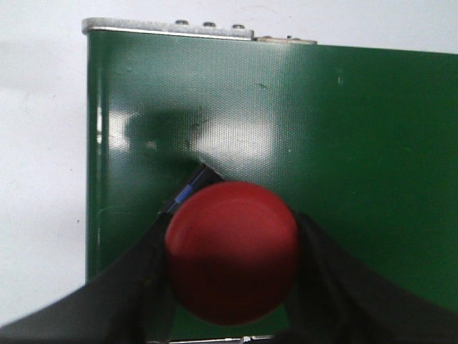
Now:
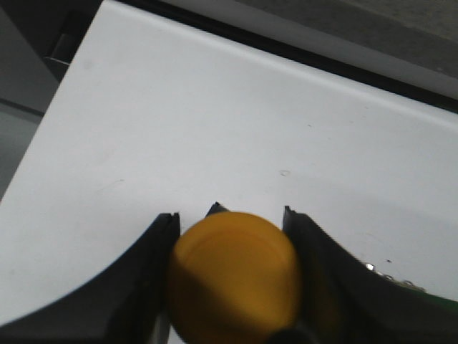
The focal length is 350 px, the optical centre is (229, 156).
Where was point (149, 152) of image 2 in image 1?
out of view
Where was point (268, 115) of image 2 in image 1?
out of view
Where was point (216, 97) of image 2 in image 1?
out of view
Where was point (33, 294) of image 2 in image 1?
out of view
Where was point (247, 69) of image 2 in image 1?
out of view
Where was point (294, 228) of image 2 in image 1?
on the gripper
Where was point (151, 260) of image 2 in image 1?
on the gripper
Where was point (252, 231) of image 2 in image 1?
moved
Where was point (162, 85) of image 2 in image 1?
out of view
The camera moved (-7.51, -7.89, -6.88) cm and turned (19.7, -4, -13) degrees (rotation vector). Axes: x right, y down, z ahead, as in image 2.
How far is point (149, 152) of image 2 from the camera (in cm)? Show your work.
Same point in image 1: out of view, so can't triangulate
Depth ~ 32.4 cm
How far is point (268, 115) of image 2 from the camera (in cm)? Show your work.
Same point in image 1: out of view, so can't triangulate
Depth ~ 34.5 cm
